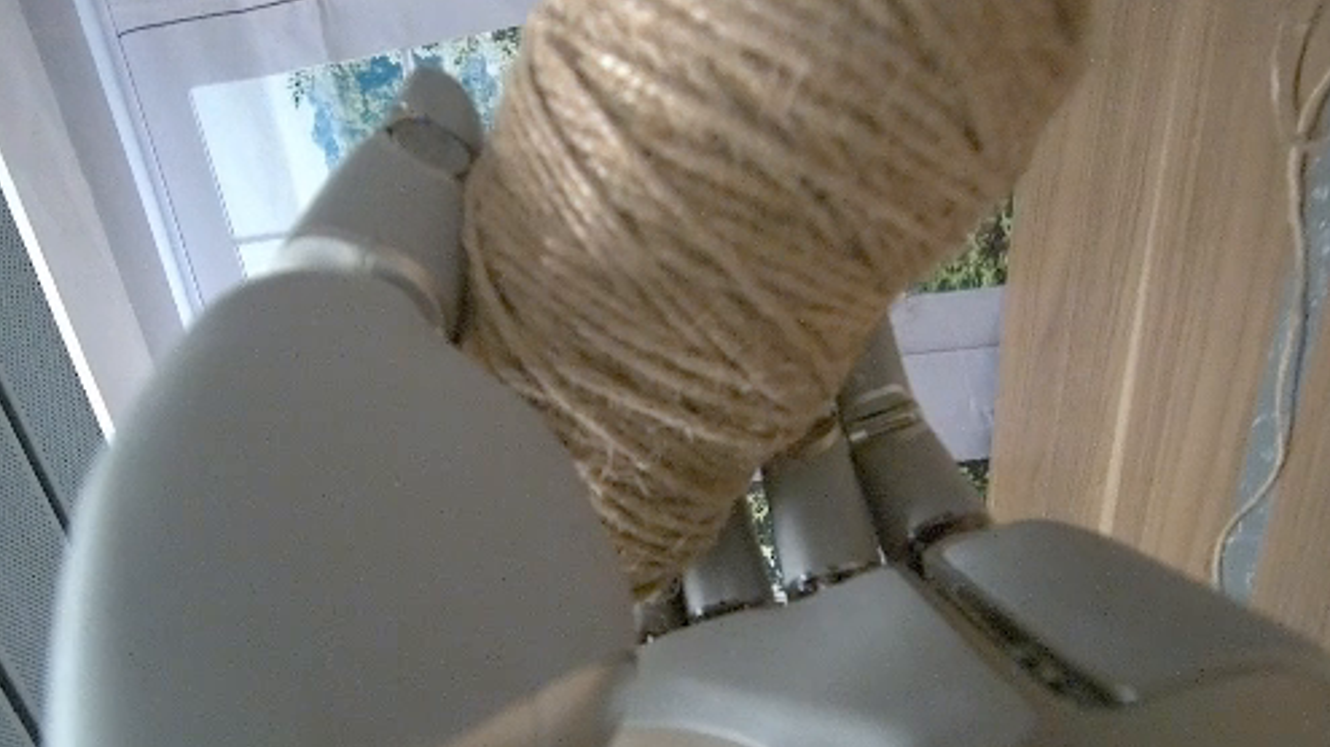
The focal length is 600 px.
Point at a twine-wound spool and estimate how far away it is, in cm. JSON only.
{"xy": [775, 116], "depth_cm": 6.2}
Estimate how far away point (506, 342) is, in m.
0.080
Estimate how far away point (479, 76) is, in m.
0.492
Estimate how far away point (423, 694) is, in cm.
4.7
